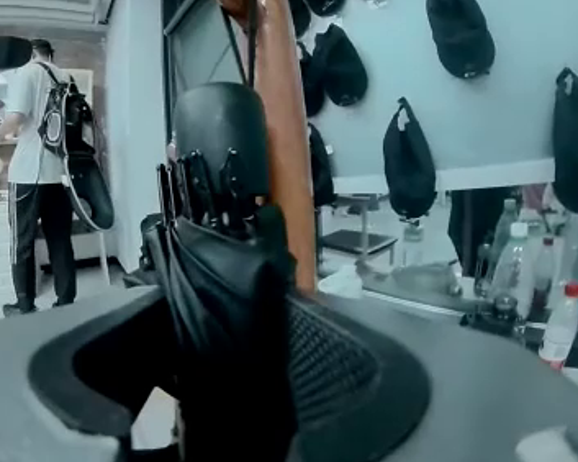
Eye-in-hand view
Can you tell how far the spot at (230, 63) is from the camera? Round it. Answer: About 90 cm
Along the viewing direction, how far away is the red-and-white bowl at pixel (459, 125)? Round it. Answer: Red-and-white bowl not visible
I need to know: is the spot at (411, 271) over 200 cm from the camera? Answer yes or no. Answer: No
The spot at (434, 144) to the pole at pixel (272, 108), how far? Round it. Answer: About 61 cm
